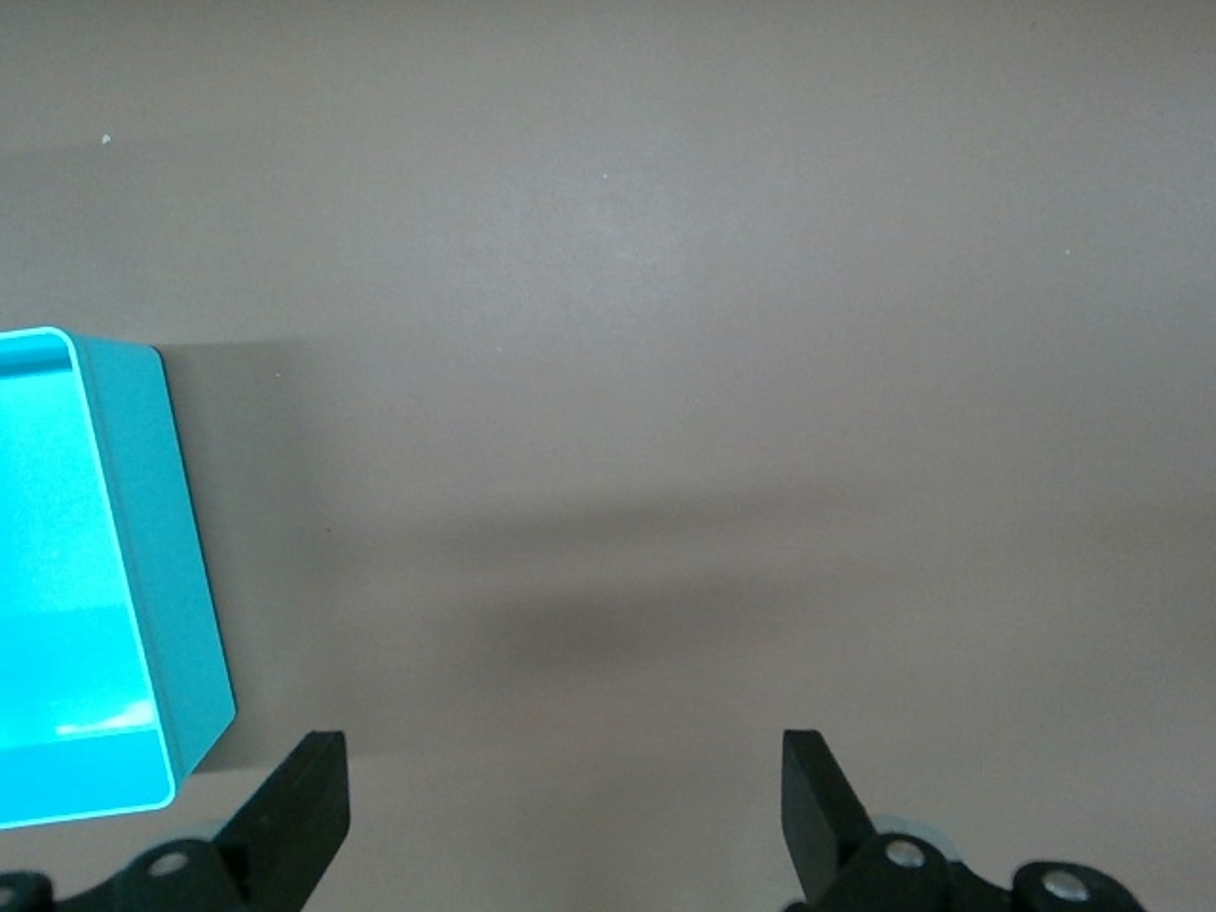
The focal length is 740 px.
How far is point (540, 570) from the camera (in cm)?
57.0
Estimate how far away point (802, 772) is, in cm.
13.3
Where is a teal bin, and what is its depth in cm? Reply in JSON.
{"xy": [116, 692], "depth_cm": 58.0}
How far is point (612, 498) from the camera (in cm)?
56.1
